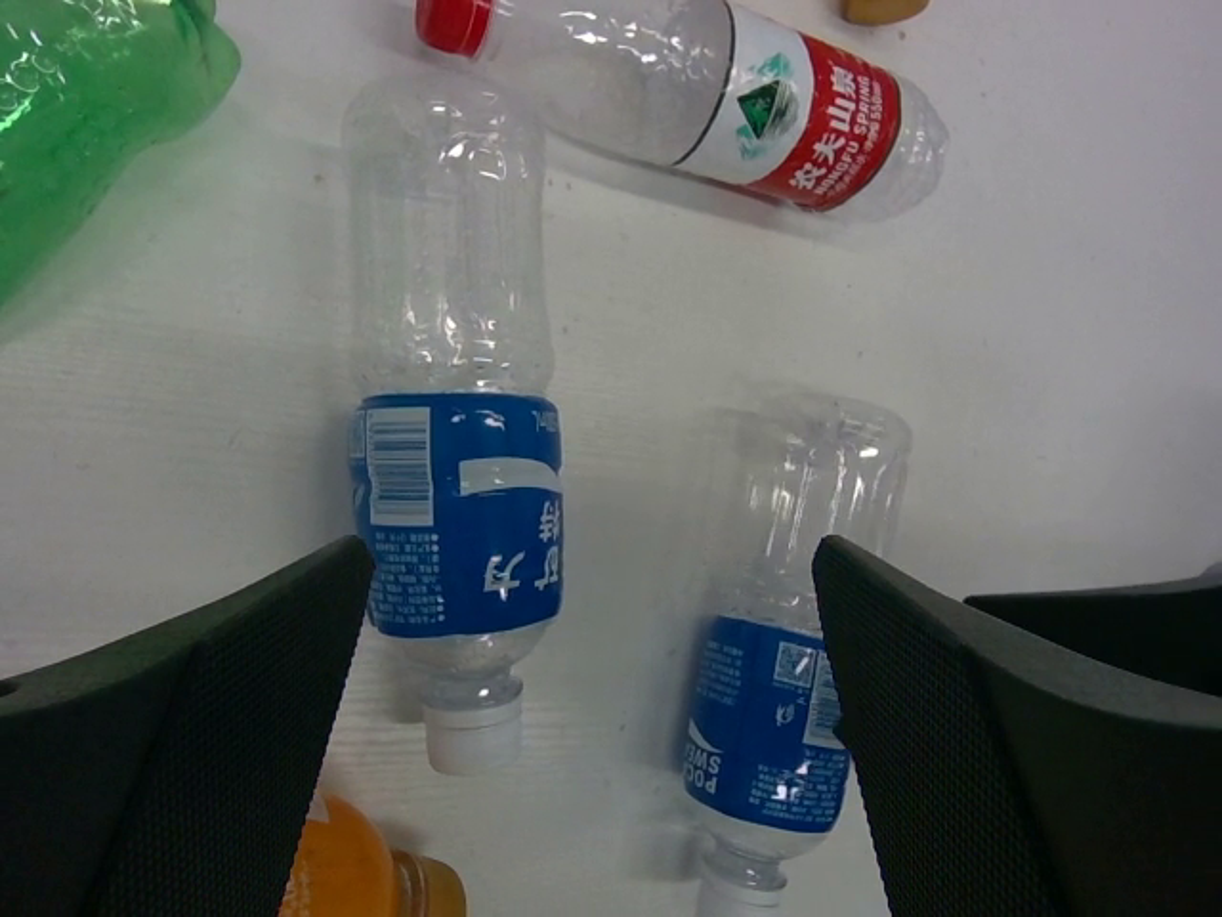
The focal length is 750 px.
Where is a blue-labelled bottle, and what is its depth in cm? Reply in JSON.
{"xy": [455, 428], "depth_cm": 20.8}
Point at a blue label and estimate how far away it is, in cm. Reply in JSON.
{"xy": [455, 472], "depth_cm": 20.7}
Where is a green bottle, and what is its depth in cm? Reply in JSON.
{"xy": [104, 77], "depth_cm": 18.3}
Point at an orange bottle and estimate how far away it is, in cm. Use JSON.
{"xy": [346, 874], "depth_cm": 19.5}
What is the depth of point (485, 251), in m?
0.242
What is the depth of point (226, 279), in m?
0.234
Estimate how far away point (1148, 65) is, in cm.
52.9
